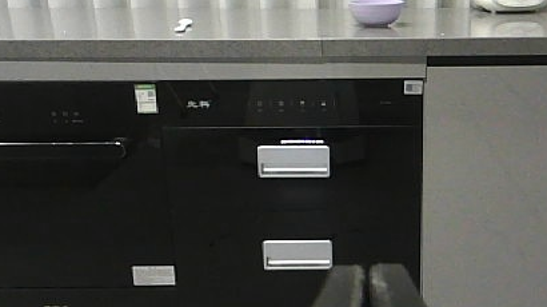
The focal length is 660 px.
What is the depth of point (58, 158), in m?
1.474
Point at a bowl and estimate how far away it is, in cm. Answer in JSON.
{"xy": [374, 12], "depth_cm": 151.9}
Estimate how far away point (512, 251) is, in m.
1.562
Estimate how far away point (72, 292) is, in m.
1.596
